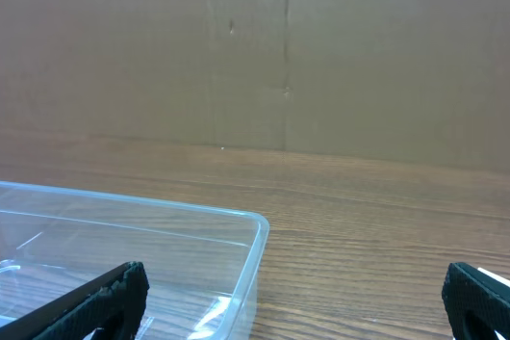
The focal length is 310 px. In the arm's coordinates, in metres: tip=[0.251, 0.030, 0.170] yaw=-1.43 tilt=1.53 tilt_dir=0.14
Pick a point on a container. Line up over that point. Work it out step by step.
Container: at (63, 233)
Going straight down, the gripper lands: below the image
Error right in the image ~ -0.231 m
Error up in the image ~ 0.182 m
Image right, in the arm's axes = (cos(yaw), sin(yaw)) = (cos(-1.43), sin(-1.43)) = (0.140, -0.990)
Image up, in the arm's axes = (-sin(yaw), cos(yaw)) = (0.990, 0.140)
Move = error right * image right + error up * image up = -0.231 * (0.140, -0.990) + 0.182 * (0.990, 0.140) = (0.148, 0.254) m
New position = tip + move = (0.251, 0.030) + (0.148, 0.254) = (0.399, 0.284) m
Length of the move = sqrt(0.148**2 + 0.254**2) = 0.294 m
Lined up already (within 0.02 m)? 0.294 >= 0.02, so no
